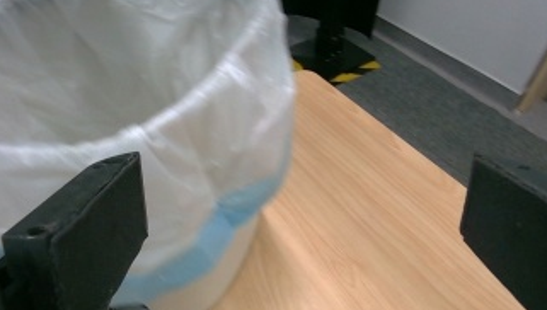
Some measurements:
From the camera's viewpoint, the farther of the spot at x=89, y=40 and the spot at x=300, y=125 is the spot at x=300, y=125.
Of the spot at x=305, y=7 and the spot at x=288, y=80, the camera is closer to the spot at x=288, y=80.
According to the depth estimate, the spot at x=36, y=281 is 5.9 cm from the camera.
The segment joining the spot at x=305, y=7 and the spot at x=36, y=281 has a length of 173.9 cm.
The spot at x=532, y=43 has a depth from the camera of 125.6 cm.
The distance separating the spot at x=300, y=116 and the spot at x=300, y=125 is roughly 1.8 cm.
